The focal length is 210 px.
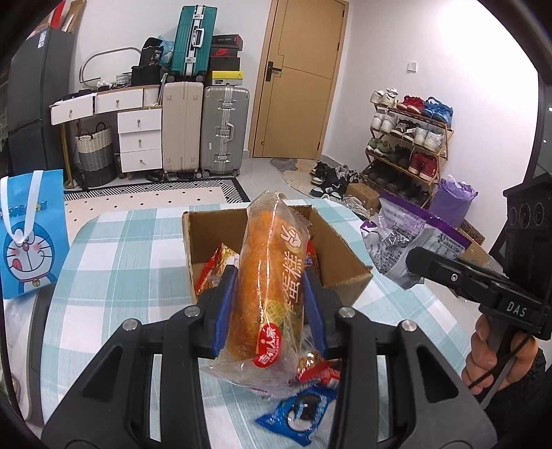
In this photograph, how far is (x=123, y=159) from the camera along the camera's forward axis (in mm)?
1353

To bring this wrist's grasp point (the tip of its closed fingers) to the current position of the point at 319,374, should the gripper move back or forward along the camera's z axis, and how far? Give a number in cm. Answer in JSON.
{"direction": "forward", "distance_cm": 2.3}

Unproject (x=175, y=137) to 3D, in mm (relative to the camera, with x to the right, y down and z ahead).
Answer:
(-724, -601, 1438)

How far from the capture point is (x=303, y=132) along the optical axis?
2.44 meters

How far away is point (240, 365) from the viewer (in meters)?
0.09

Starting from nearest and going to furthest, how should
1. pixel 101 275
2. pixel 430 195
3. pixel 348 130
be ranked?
pixel 101 275, pixel 430 195, pixel 348 130

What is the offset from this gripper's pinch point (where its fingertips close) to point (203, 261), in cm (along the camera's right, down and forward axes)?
(-10.5, 3.9, 19.4)

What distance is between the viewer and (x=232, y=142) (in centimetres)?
162.8

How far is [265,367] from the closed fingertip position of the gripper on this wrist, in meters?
0.06

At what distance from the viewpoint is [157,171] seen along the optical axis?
1558mm

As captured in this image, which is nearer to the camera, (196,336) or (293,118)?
(196,336)

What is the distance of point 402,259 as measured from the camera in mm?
134

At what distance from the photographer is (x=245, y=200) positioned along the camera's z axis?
149.1cm

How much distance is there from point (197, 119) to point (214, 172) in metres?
0.48

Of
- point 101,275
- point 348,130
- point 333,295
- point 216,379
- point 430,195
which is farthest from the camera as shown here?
point 348,130

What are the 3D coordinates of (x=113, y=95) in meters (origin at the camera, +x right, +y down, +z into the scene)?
(-1.133, -0.874, 1.036)

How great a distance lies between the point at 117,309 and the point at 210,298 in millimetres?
255

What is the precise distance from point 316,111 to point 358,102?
540 mm

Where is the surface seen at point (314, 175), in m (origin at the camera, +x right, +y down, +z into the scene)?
(0.435, -0.384, 1.995)

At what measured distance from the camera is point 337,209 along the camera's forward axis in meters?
0.58

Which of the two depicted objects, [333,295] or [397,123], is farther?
[397,123]

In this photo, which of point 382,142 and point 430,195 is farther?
point 382,142

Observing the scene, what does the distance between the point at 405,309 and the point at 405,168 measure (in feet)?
4.72

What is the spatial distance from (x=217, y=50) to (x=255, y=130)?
1.02 meters

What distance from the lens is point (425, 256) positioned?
0.387 ft

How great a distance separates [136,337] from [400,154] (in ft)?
6.14

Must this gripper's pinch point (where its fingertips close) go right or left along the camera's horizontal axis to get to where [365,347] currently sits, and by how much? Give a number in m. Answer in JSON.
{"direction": "right", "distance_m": 0.035}
